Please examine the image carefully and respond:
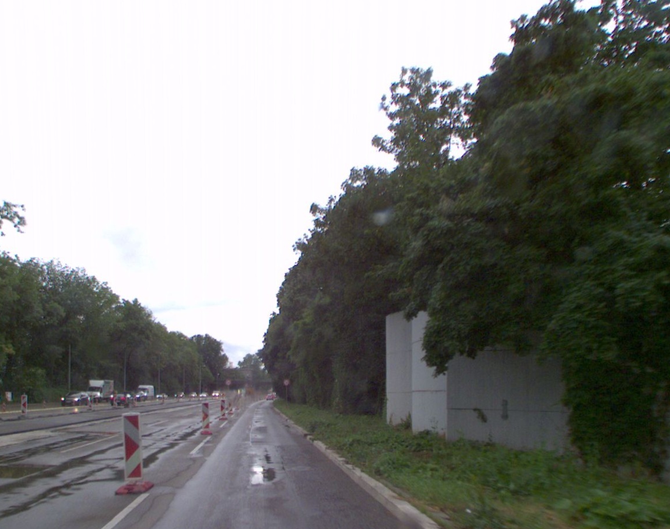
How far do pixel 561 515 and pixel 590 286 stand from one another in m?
4.59

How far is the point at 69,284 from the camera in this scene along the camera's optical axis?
220 ft

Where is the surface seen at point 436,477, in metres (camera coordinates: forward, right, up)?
(9.01, 1.61, -3.39)

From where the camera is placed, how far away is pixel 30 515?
6.27 meters

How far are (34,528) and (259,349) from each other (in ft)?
240

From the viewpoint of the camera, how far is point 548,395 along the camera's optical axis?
552 inches

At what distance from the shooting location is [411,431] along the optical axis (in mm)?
17859

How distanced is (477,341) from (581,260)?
2.92 metres

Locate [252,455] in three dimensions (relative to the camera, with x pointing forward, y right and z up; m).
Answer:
(13.62, -2.11, -4.74)

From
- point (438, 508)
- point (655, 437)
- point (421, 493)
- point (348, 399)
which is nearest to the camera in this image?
point (438, 508)

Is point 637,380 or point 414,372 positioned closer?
point 637,380

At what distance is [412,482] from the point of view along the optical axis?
812 cm

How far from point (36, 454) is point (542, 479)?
11714 mm

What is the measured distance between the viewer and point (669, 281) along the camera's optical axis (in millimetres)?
9326

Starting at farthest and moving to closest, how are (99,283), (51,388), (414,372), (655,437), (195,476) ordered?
(99,283)
(51,388)
(414,372)
(655,437)
(195,476)

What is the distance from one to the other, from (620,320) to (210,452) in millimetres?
9545

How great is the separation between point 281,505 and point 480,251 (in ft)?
20.0

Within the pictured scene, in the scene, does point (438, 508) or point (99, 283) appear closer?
point (438, 508)

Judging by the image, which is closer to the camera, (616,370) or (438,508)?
(438,508)

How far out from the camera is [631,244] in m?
9.94

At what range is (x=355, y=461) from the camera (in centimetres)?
1108

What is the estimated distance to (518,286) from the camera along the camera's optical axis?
36.1ft

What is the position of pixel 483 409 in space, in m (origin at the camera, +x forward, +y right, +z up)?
(15.00, 3.77, -3.76)
